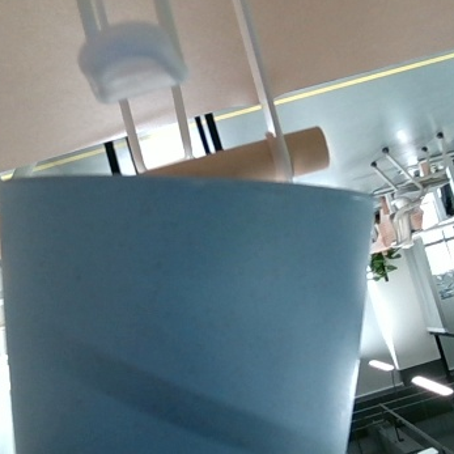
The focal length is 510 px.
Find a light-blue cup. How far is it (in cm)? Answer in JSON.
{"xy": [185, 312], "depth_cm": 8.3}
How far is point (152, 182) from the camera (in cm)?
8.1
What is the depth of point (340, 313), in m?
0.094
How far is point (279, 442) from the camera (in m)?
0.093
